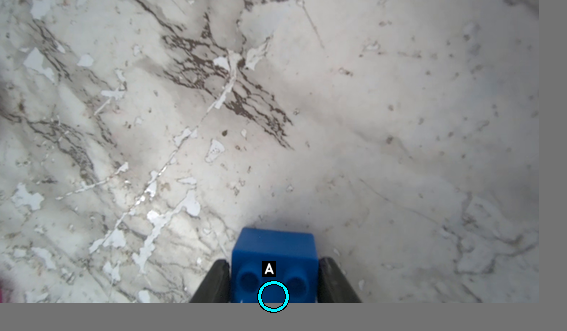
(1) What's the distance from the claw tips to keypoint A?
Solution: 0.011 meters from the fingertips.
